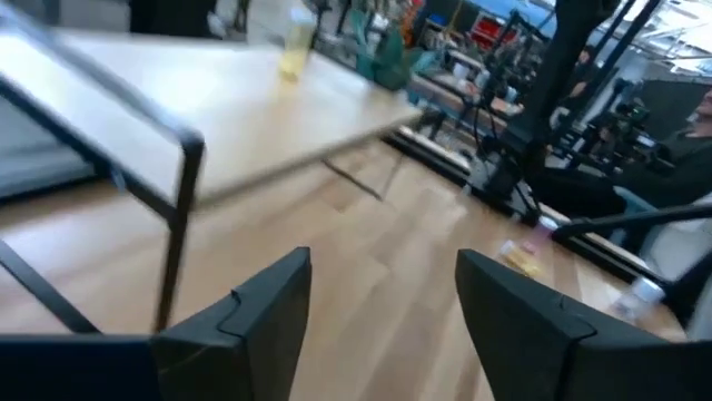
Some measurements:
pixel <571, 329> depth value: 6 centimeters.
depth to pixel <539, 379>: 7 centimeters.
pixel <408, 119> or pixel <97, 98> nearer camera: Pixel <97, 98>.
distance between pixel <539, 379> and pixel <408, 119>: 40 centimeters.
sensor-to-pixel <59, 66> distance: 22 centimeters.
